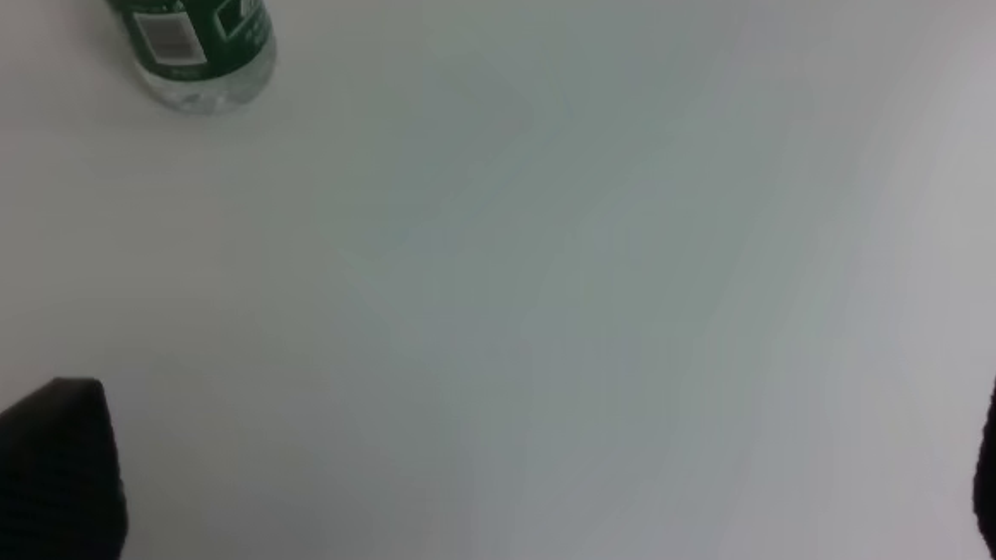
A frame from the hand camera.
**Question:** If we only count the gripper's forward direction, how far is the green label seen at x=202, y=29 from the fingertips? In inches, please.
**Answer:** Roughly 12.2 in ahead of the tips.

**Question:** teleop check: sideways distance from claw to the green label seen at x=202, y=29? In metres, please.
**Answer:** From here, 0.124 m to the left.

